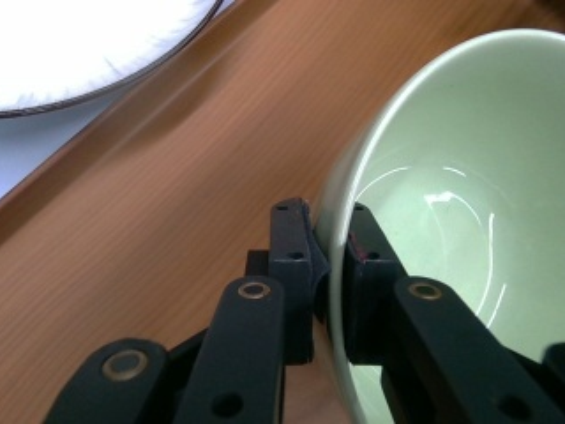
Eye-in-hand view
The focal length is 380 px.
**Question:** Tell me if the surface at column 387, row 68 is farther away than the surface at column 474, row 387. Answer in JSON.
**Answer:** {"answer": true}

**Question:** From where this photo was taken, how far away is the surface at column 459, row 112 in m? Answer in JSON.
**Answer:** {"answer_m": 0.116}

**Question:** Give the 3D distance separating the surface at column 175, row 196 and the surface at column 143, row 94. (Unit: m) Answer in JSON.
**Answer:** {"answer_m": 0.042}

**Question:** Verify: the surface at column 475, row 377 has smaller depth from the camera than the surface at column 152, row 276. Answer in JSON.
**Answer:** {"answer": true}

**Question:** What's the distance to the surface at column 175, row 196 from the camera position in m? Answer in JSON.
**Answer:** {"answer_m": 0.154}

